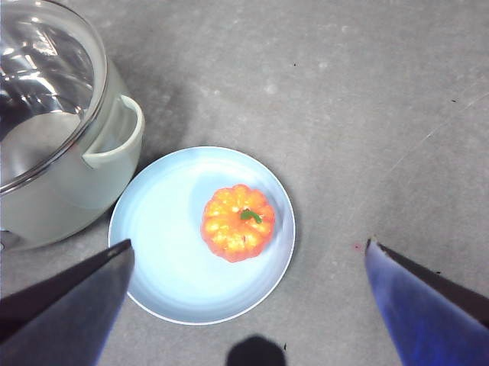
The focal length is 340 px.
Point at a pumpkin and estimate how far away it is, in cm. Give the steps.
Location: (238, 223)
Edge pixels: (221, 256), (254, 189)
Span in the image = √((254 - 221)² + (256 - 189)²) = 75 px
Real span ≈ 7.8 cm
Depth = focal length · real span / span in the image = 340 · 7.8 / 75 = 35.4 cm
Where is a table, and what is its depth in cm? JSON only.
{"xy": [367, 114], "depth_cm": 47.3}
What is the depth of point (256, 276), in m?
0.376
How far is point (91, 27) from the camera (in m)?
0.331
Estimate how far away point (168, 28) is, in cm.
53.4
